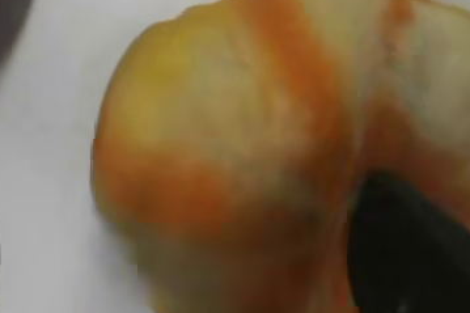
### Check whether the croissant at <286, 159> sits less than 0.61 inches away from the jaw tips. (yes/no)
no

